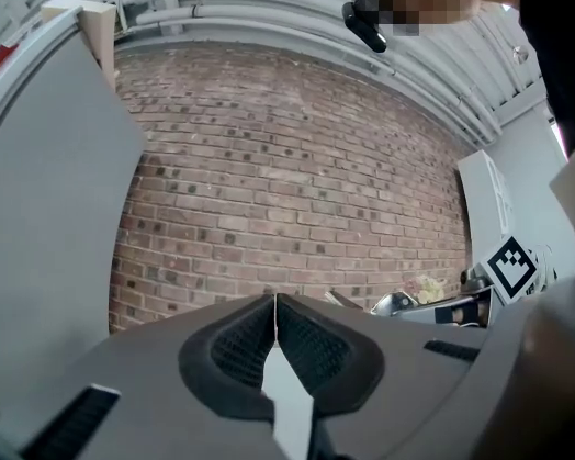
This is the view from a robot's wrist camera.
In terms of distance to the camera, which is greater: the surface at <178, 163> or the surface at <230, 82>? The surface at <230, 82>.
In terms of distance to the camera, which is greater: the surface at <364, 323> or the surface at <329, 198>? The surface at <329, 198>.
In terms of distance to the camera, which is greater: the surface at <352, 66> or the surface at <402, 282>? The surface at <352, 66>.
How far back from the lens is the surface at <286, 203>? Around 27.5 inches.
